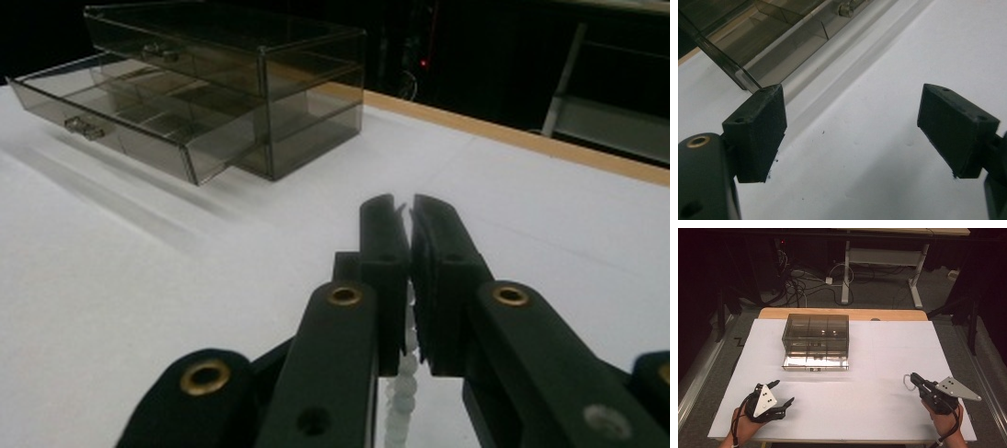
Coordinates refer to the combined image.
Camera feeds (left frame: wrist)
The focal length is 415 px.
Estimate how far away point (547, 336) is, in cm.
6.1
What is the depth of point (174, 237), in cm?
28.0
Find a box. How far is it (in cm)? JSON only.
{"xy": [225, 56], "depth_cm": 31.0}
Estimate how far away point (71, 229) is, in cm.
28.0
